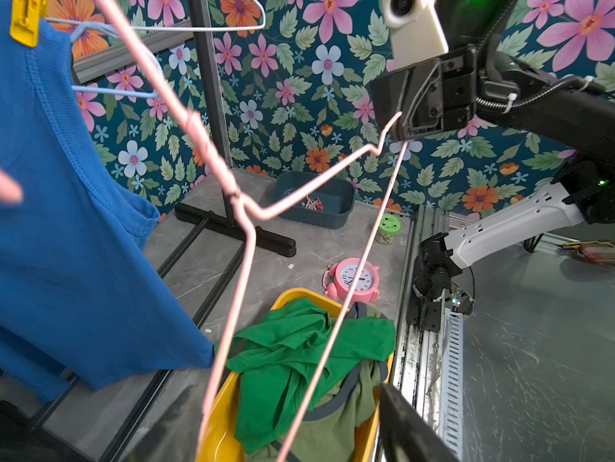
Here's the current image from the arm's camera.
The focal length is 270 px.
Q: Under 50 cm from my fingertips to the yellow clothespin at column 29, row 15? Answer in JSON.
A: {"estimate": true}
